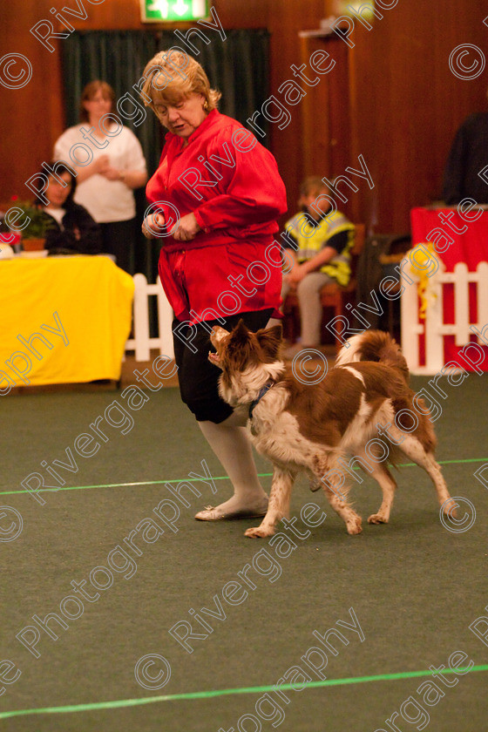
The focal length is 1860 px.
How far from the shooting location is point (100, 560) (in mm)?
5687

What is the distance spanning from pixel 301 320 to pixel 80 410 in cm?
425

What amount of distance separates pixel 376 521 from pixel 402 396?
44cm

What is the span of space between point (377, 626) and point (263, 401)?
1.41 metres

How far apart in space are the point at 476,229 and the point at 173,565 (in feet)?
24.6

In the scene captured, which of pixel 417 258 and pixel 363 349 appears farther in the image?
pixel 417 258

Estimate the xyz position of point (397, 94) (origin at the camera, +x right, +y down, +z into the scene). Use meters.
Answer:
(1.27, -2.24, 15.35)

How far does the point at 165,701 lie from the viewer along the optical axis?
3.82 meters

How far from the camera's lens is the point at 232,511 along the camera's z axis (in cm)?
661

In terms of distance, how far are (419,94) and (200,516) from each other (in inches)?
370

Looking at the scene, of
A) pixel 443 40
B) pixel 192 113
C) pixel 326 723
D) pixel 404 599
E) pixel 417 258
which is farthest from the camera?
pixel 443 40

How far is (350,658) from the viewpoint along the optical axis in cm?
420

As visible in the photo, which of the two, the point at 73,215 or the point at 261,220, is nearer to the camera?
the point at 261,220

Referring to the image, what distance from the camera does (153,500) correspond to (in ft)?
23.2

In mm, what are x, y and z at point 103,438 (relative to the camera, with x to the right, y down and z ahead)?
(-720, 372, 9508)

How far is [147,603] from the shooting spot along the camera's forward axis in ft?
16.3

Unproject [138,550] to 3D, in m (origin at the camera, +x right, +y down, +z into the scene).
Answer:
(-0.33, 0.59, 5.91)

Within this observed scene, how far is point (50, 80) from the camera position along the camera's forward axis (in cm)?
1616

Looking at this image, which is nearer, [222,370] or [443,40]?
[222,370]

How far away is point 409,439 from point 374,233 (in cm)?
946

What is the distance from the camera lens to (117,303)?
12008mm

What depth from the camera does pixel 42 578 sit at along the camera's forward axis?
5.40 m

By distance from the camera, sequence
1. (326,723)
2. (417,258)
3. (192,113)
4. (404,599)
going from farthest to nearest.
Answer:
(417,258)
(192,113)
(404,599)
(326,723)
